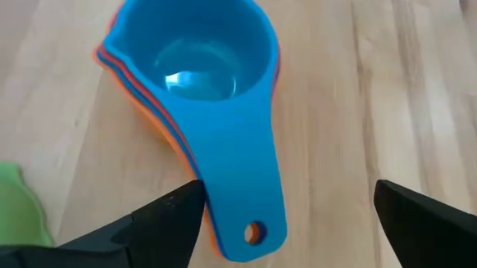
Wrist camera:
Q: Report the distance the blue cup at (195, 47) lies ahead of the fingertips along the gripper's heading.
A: About 0.066 m, forward only.
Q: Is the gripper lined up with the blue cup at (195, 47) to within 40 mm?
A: No.
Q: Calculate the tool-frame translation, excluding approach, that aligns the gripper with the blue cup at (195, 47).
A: It's 0.050 m to the left and 0.059 m up.
